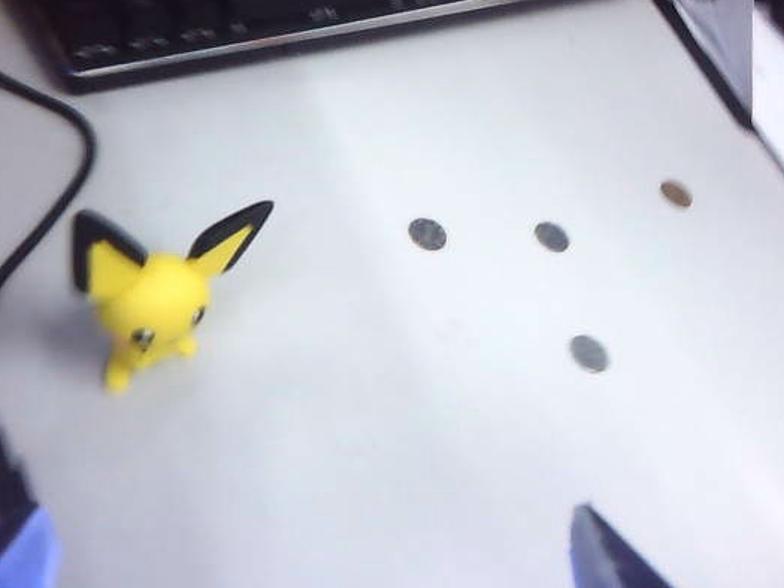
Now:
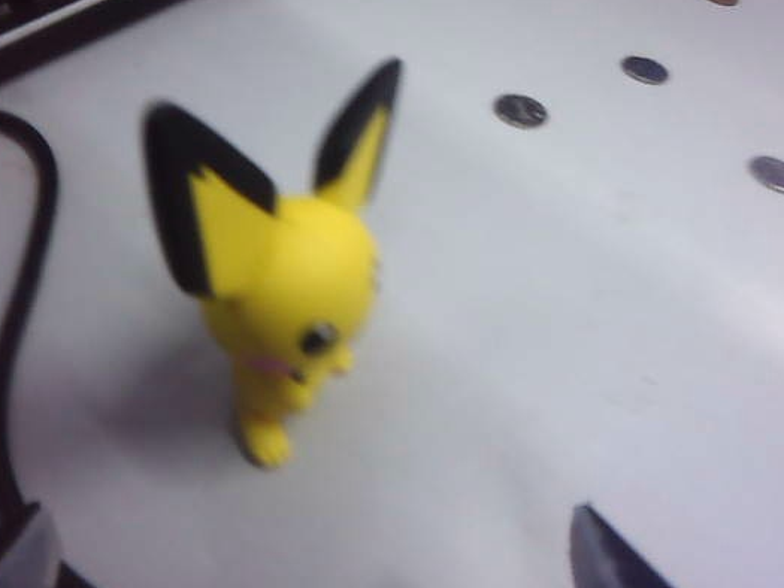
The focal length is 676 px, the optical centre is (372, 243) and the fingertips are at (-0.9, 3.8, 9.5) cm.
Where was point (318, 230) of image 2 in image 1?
[165, 283]
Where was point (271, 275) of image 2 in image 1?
[124, 298]
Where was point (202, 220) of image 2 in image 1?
[93, 264]
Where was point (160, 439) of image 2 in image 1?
[63, 354]
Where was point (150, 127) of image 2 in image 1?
[76, 218]
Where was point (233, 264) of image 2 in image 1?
[106, 288]
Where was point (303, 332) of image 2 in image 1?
[136, 332]
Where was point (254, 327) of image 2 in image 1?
[108, 321]
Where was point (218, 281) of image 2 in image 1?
[93, 294]
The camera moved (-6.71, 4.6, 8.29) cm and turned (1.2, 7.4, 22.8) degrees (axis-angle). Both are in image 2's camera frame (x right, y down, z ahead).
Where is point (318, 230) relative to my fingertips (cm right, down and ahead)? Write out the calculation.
Match in image 1: (165, 283)
Lens distortion: small
With the camera's turn undone = (165, 283) rotated by (-1.2, -7.4, -22.8) degrees = (104, 398)
Disparity in x = 104 - 318 = -214 px
Pixels from centre = 104 - 372 = -268 px
Depth = (focal length × move right - pixels from centre × move ahead) / disparity = (676 × (-6.71) - (-268) × 8.29) / (-214) = (-4535.96 - (-2221.72)) / (-214) = -2314.24 / (-214) = 10.8 cm
Right of the camera = (x - centre x) × depth / focal length = (318 - 372) × 10.8 / 676 = -0.9 cm
Down from the camera = (y - centre y) × depth / focal length = (230 - 243) × 10.8 / 676 = -0.2 cm
Offset = (right, down, depth) - fingertips = (-0.9, -0.2, 10.8) - (-0.9, 3.8, 9.5) = (0.0, -4.0, 1.3) cm
Between the fingers? no
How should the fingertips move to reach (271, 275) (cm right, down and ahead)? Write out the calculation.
Match in image 1: (124, 298)
Lens distortion: small
With the camera's turn undone = (124, 298) rotated by (-1.2, -7.4, -22.8) degrees = (68, 430)
Disparity in x = 68 - 271 = -203 px
Pixels from centre = 68 - 372 = -304 px
Depth = (focal length × move right - pixels from centre × move ahead) / disparity = (676 × (-6.71) - (-304) × 8.29) / (-203) = (-4535.96 - (-2520.16)) / (-203) = -2015.8 / (-203) = 9.9 cm
Right of the camera = (x - centre x) × depth / focal length = (271 - 372) × 9.9 / 676 = -1.5 cm
Down from the camera = (y - centre y) × depth / focal length = (275 - 243) × 9.9 / 676 = 0.5 cm
Offset = (right, down, depth) - fingertips = (-1.5, 0.5, 9.9) - (-0.9, 3.8, 9.5) = (-0.6, -3.3, 0.4) cm
Between the fingers? no
